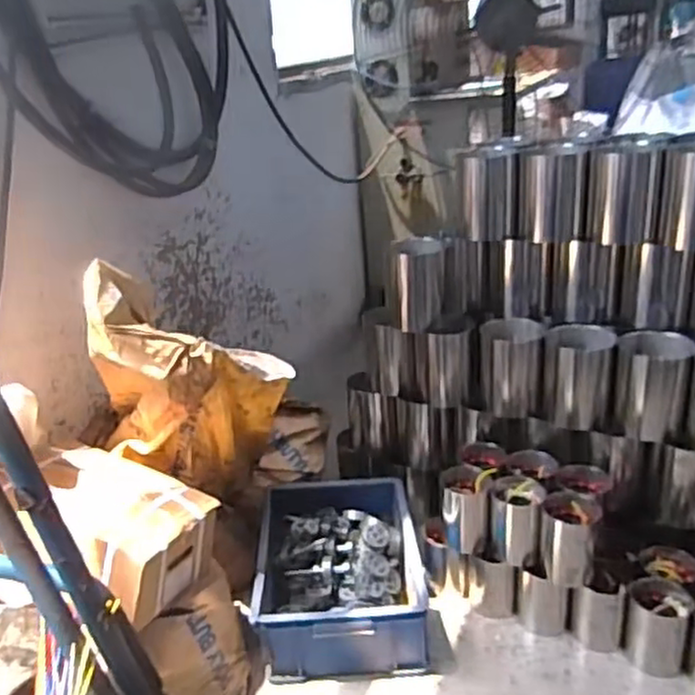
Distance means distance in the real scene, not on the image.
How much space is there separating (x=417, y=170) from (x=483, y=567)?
146.4 centimetres

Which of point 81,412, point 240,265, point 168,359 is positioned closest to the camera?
point 168,359

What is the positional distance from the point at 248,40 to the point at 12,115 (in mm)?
798

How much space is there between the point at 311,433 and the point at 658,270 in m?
0.75

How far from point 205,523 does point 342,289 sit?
1.46 meters

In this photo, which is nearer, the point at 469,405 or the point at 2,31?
the point at 2,31

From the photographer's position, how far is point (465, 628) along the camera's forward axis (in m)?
1.30

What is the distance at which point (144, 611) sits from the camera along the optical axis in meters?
1.03

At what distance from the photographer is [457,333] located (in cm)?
140.0

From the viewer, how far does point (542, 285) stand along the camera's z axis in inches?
55.59

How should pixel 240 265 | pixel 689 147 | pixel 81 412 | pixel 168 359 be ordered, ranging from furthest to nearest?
pixel 240 265, pixel 81 412, pixel 689 147, pixel 168 359

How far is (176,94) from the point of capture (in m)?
1.51

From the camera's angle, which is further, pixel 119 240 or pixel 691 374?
pixel 119 240

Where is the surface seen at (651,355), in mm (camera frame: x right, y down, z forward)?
(520, 14, 1299)

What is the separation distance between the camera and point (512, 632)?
131.7 cm

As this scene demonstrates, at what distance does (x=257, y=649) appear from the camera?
1277 mm

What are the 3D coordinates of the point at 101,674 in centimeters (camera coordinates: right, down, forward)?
(-23.8, 31.6, 66.2)

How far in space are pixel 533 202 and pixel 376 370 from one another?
0.45 metres

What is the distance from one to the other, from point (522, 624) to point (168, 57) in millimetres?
1318

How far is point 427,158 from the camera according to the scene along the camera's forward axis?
237.2cm

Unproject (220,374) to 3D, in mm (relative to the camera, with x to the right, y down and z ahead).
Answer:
(-216, 46, 1181)

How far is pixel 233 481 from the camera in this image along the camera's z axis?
4.429 feet
